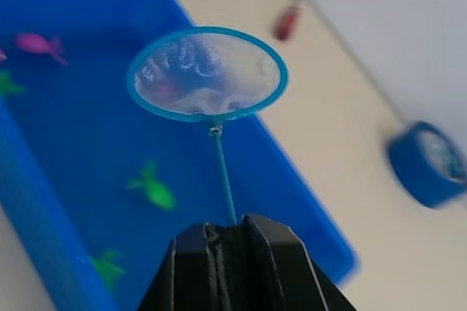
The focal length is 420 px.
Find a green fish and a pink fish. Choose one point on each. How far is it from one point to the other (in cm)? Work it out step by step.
Green fish: at (155, 189), depth: about 29.9 cm
Pink fish: at (30, 41), depth: about 30.1 cm
Difference in the image plane: about 14.2 cm
Depth difference = 30.1 - 29.9 = 0.2 cm
Total distance = sqrt(difference in the image plane^2 + depth difference^2) = sqrt(14.2^2 + 0.2^2) = 14.2 cm
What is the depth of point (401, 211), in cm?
52.7
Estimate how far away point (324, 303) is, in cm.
6.3
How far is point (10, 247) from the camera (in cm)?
25.6
